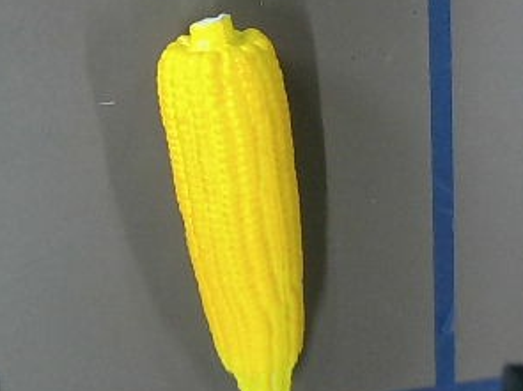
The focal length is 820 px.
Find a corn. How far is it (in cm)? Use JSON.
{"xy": [234, 214], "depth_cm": 32.7}
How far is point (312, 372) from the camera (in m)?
0.403
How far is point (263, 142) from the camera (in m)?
0.322
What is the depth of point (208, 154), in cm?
32.2
